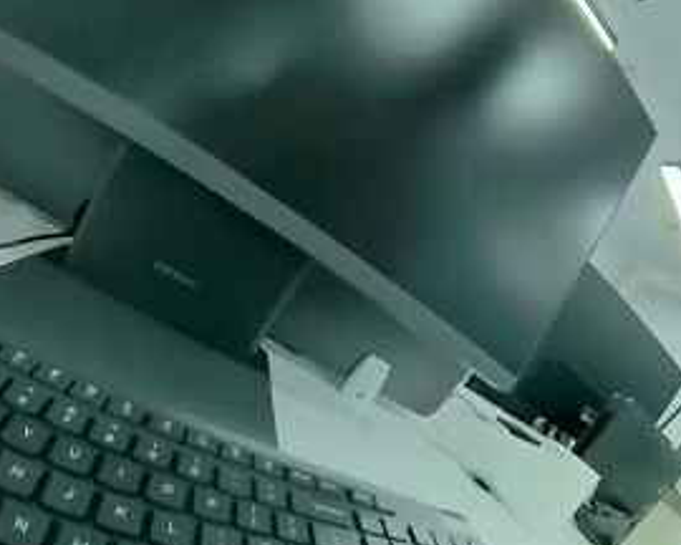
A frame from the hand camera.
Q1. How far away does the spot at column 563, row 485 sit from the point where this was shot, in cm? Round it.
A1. Around 34 cm.

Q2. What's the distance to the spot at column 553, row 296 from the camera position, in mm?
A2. Around 297 mm.

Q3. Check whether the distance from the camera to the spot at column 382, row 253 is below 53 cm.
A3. Yes.

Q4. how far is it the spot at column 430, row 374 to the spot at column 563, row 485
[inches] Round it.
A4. Around 9 in.

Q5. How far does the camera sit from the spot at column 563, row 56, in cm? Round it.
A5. Around 28 cm.

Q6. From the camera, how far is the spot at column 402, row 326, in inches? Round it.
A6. Around 17 in.

